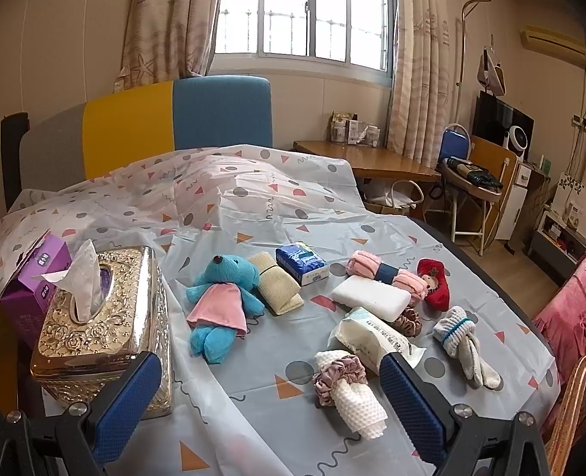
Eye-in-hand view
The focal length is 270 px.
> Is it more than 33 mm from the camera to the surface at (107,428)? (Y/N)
Y
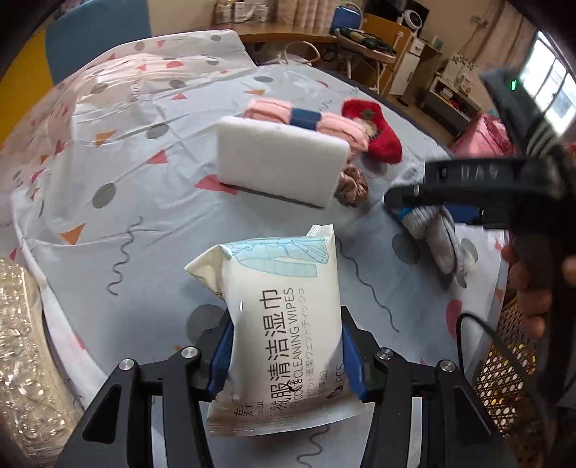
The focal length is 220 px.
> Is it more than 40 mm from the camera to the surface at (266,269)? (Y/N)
Y
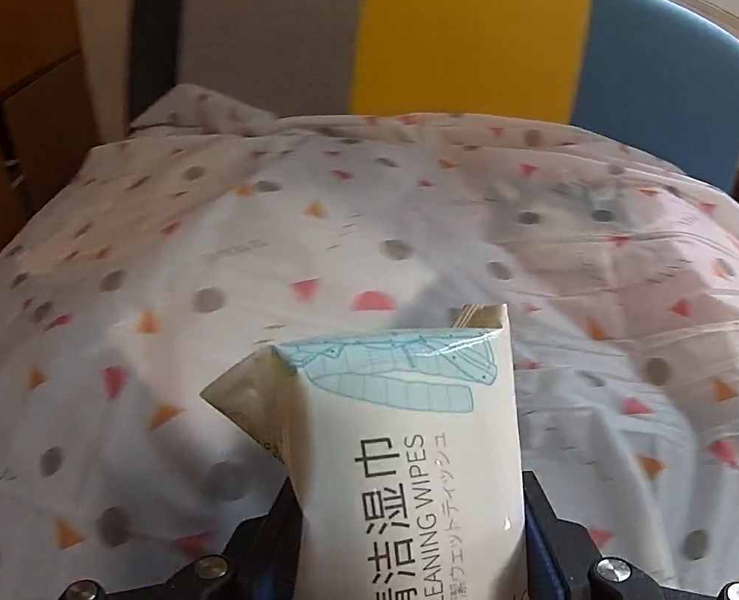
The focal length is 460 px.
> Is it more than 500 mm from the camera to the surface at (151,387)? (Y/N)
N
